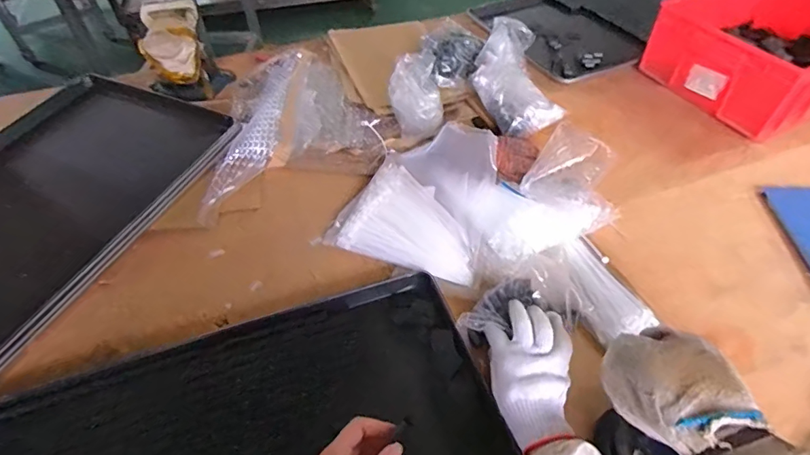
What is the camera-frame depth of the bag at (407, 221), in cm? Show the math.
Opposite edges: (327, 231), (473, 277)
Actual size across the view ≈ 24.5 cm
Size in pixels = √((473 − 327)² + (277 − 231)²) = 153 px
Focal length ≈ 460 px
Distance from the camera = focal length × actual size / size in pixels = 460 × 24.5 / 153 = 73.7 cm
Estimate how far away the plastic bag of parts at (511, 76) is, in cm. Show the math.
Opposite edges: (495, 18), (539, 130)
Actual size across the view ≈ 24.1 cm
Size in pixels = √((539 − 495)² + (130 − 18)²) = 120 px
Distance from the camera = focal length × actual size / size in pixels = 460 × 24.1 / 120 = 92.4 cm
